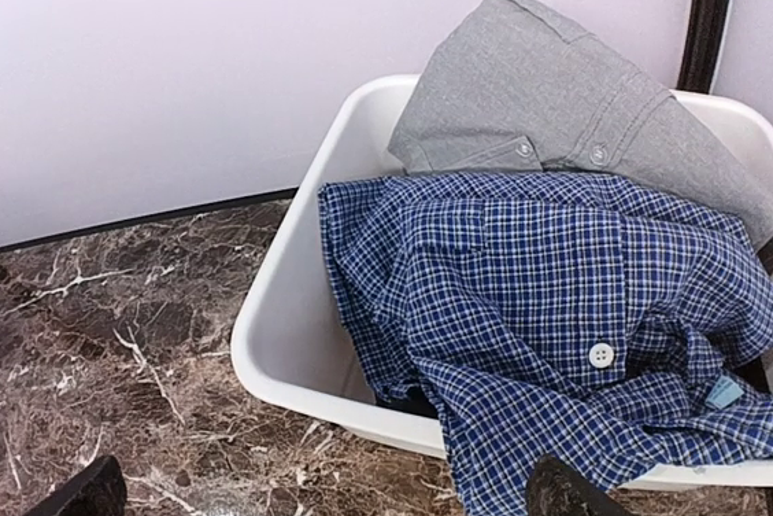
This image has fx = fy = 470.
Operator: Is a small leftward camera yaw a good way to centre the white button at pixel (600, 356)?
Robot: no
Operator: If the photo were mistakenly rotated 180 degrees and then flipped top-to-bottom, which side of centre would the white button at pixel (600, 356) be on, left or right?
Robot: left
